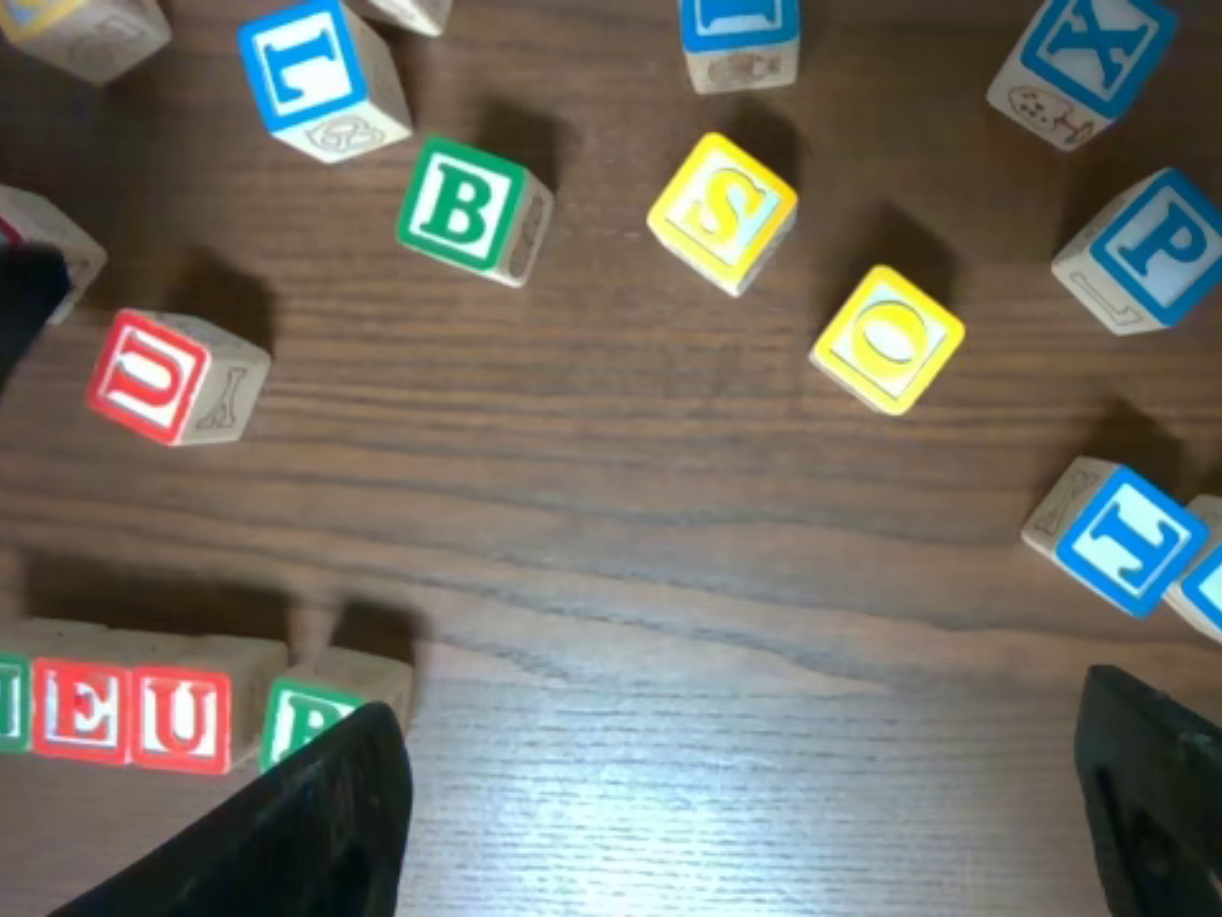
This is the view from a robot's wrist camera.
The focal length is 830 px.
Relative to the red-lettered wooden cube near column 179, row 373, is steering to the right a move away from or toward it? Answer in JSON.
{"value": "away from"}

If the red-lettered wooden cube near column 179, row 373 tows the yellow cube near column 721, row 212 behind it, which way is the pair heading in the image, right or left? Answer in JSON.
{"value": "left"}

